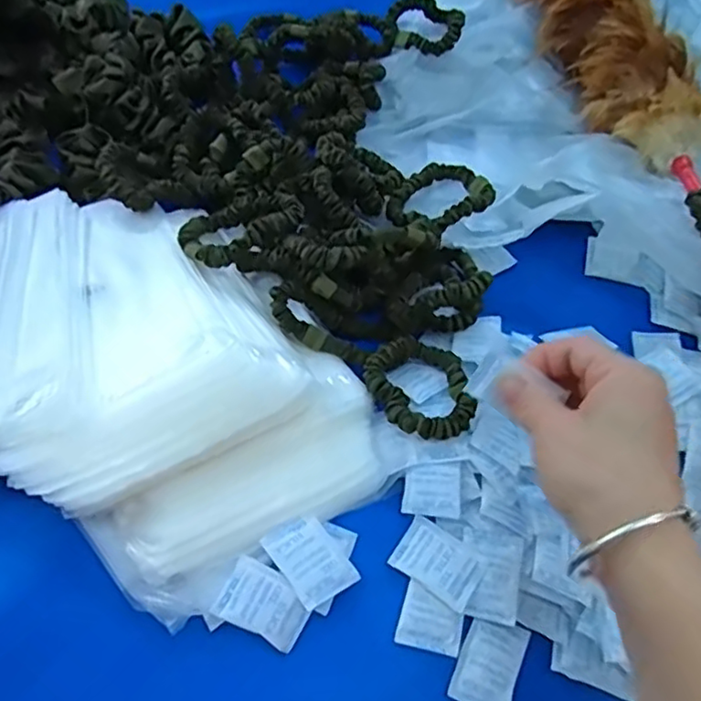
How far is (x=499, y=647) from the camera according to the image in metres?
0.325

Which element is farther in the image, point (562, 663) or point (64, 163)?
point (64, 163)

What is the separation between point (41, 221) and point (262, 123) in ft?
0.604

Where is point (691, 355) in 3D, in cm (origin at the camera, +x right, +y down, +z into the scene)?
(24.8, 0.3, 45.6)

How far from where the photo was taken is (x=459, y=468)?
0.367 metres

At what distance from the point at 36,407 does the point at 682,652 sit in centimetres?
32.6

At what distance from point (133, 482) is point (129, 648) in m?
0.082

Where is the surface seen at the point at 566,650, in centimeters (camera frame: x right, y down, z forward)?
(11.5, 16.1, 33.2)

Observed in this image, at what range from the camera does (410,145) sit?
54.1cm

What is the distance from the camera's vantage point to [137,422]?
0.344 m

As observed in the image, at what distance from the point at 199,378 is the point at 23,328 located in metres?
0.120

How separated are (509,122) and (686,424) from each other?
0.972ft

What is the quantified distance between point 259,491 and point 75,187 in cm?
27.6

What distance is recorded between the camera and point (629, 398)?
26.3 centimetres

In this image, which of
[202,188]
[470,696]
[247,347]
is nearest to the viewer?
[470,696]

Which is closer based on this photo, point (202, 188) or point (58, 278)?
point (58, 278)

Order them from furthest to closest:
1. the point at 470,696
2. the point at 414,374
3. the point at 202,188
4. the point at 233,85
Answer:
the point at 233,85
the point at 202,188
the point at 414,374
the point at 470,696

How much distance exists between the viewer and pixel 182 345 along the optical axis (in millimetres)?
373

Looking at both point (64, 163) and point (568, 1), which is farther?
point (568, 1)

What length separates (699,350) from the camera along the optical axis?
18.07 inches

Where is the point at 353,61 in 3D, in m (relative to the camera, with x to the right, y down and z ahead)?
(0.003, -0.263, 0.592)

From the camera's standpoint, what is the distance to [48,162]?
0.487 m

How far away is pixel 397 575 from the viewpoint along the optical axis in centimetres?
34.0
